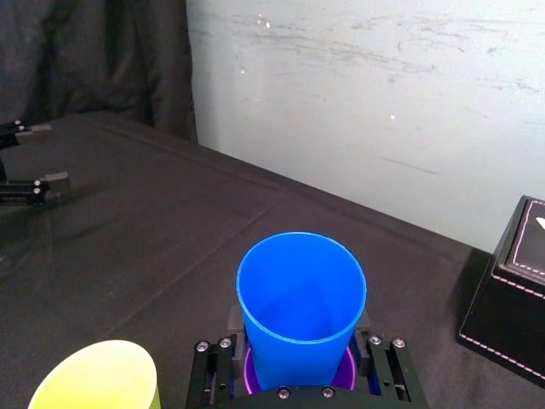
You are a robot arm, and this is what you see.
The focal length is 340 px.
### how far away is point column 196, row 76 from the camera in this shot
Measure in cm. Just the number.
95.5

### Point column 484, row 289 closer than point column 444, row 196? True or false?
True.

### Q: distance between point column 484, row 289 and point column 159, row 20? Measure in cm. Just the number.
79.6

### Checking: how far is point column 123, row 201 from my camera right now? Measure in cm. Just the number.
48.1

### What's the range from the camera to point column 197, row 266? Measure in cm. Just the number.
37.6

